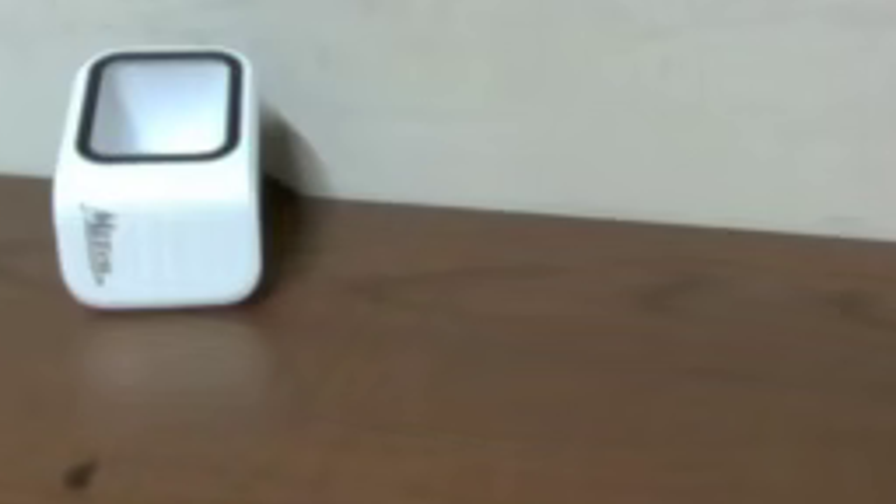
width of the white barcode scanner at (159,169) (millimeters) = 87
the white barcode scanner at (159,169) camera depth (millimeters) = 490
